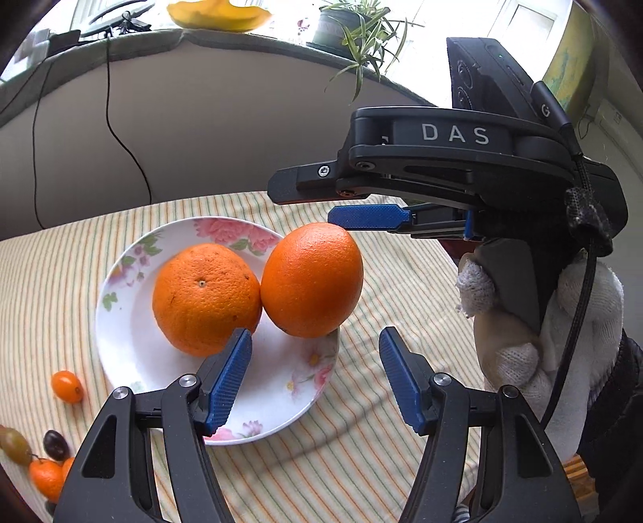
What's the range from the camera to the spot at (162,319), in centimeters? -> 12.1 cm
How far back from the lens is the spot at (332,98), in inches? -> 15.5 in
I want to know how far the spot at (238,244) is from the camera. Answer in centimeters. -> 20.9 cm
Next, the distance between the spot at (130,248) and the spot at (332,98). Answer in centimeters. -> 42.8 cm
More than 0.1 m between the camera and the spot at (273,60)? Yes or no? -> Yes
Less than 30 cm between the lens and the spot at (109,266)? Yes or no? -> Yes
